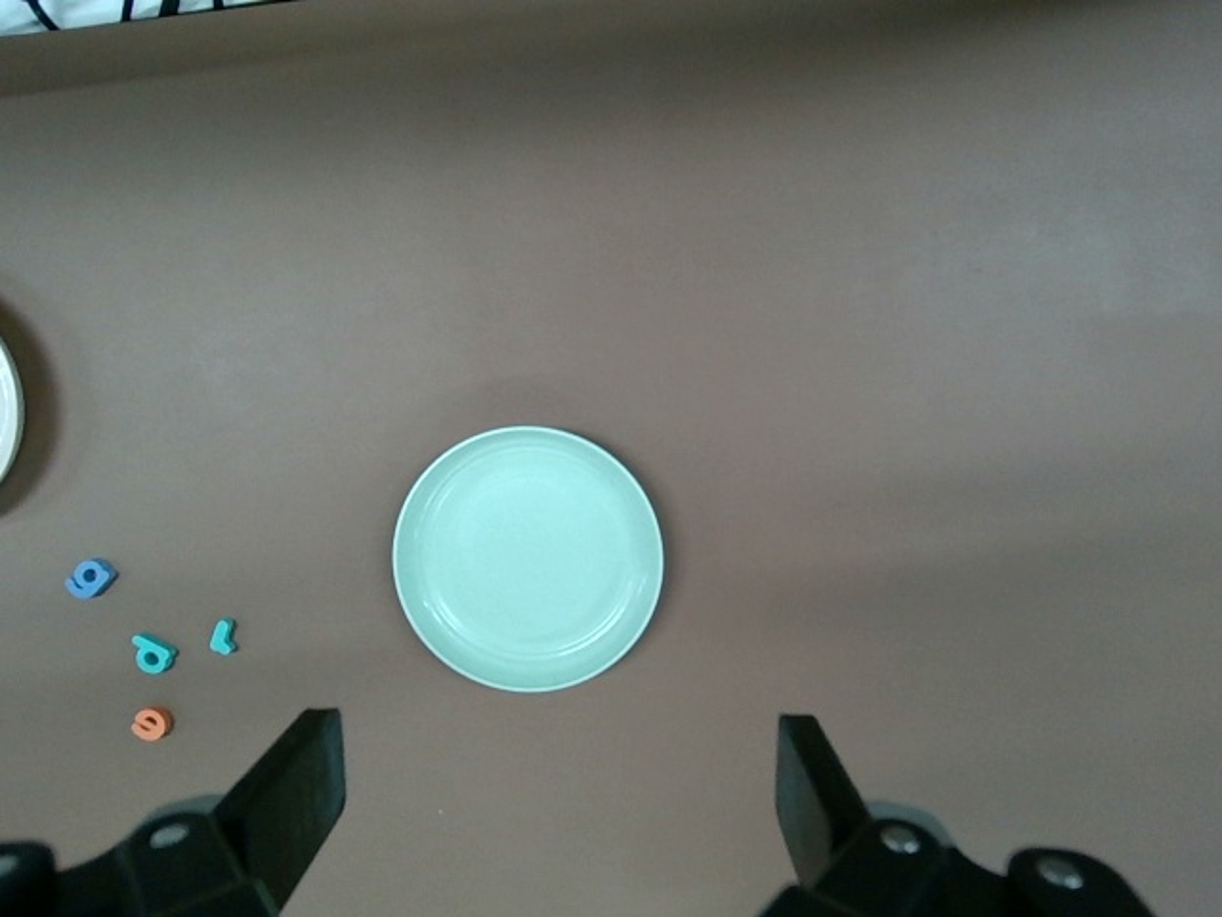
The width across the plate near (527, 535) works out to 19.8 cm.
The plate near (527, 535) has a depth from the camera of 56.1 cm.
